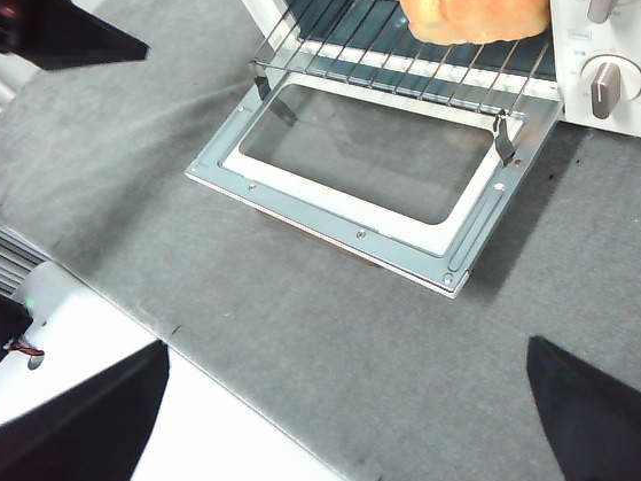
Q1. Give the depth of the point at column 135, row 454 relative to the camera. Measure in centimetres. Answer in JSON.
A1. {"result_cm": 11.0}

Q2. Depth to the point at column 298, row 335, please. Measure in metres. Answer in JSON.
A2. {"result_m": 0.402}

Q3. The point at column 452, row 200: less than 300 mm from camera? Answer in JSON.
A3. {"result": false}

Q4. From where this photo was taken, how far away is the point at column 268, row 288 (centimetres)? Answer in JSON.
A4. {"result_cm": 43.6}

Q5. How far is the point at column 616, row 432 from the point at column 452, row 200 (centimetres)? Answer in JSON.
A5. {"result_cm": 33.0}

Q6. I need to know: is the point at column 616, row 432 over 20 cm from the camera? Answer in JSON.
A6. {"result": false}

